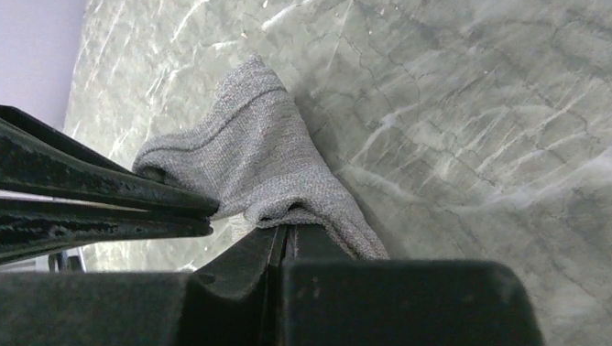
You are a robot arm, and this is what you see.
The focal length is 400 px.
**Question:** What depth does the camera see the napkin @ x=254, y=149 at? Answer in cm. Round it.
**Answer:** It's 14 cm away.

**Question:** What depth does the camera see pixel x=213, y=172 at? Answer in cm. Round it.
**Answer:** It's 13 cm away.

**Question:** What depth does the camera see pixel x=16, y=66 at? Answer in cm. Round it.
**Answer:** It's 46 cm away.

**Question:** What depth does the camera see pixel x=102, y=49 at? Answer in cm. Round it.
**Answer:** It's 38 cm away.

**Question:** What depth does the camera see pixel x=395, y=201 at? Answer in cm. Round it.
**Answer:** It's 13 cm away.

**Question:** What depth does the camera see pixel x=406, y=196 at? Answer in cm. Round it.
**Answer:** It's 13 cm away.

